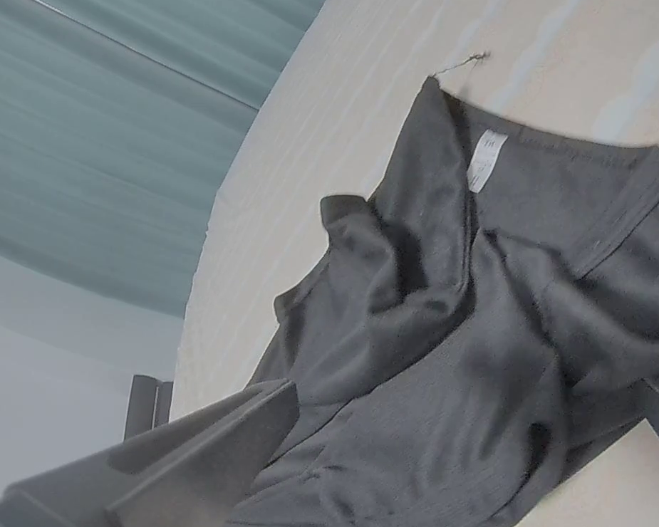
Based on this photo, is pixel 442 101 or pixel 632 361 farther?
pixel 442 101

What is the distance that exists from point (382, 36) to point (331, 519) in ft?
1.485

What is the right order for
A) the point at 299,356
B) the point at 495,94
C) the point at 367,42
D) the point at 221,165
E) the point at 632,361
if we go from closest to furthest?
1. the point at 632,361
2. the point at 495,94
3. the point at 299,356
4. the point at 367,42
5. the point at 221,165

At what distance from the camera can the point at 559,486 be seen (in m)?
0.099

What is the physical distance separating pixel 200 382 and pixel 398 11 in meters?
0.684

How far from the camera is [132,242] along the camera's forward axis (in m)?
2.184

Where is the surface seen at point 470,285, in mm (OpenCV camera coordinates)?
(59, 11, 151)

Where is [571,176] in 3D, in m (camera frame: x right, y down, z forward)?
(0.095, -0.033, 0.122)

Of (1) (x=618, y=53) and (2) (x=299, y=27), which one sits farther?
(2) (x=299, y=27)

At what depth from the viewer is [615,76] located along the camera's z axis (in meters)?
0.107

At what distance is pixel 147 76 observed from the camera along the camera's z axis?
153.7 cm

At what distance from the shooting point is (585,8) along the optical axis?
0.126 meters

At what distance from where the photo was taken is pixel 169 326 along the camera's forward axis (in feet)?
8.505

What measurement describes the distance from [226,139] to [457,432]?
1873 millimetres

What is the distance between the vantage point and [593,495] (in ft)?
0.287

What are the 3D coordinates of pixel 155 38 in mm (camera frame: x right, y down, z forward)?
(-809, -903, 1422)

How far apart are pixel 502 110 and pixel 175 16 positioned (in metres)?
1.695

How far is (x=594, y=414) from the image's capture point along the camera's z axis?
8.9 cm

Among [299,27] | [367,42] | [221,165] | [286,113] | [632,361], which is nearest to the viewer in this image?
[632,361]

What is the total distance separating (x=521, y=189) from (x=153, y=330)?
2734mm

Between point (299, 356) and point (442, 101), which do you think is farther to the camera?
point (299, 356)

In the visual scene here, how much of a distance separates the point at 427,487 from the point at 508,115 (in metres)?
0.178

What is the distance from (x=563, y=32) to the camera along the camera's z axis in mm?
138
